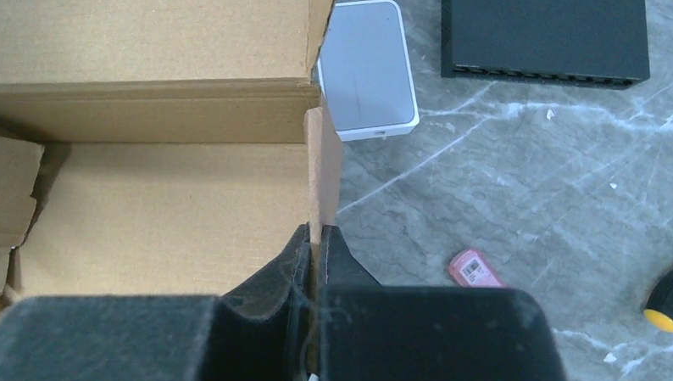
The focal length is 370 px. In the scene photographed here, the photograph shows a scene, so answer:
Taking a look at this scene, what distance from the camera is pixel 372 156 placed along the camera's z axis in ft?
0.95

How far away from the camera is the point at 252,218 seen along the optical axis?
17.3 centimetres

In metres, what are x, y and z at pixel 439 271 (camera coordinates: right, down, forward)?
(0.078, 0.061, 0.281)

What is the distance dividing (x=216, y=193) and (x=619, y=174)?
315mm

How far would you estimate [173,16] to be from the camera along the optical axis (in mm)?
131

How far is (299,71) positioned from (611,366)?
12.71 inches

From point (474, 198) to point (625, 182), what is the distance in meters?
0.13

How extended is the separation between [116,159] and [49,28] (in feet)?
0.22

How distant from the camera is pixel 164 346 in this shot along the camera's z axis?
31mm

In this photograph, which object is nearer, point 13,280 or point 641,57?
point 13,280

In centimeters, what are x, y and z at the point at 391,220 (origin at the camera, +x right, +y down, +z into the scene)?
(4.2, 2.3, 28.3)

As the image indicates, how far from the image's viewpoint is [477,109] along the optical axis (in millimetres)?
299

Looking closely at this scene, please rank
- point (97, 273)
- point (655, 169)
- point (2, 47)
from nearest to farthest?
1. point (2, 47)
2. point (97, 273)
3. point (655, 169)

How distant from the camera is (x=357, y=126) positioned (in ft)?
0.88

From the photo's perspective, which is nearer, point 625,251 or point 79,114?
point 79,114

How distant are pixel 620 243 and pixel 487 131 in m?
0.14

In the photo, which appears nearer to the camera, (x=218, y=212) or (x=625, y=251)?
(x=218, y=212)

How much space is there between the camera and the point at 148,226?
17.9cm

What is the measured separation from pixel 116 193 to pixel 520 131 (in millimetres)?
290

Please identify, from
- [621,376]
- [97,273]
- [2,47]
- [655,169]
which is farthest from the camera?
[655,169]

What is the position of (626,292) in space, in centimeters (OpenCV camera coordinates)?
(22.8, 8.0, 28.8)

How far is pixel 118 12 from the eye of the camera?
134 mm

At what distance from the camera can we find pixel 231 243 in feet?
0.57
